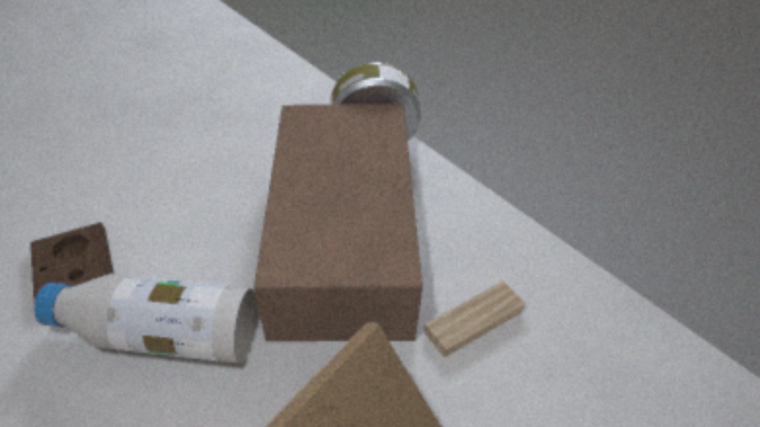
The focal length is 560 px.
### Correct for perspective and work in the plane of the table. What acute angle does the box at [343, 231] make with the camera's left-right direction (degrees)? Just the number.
88

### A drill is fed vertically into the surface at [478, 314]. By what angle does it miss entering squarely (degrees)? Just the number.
1

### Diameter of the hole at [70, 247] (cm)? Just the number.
3

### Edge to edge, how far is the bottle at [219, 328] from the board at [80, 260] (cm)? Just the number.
1

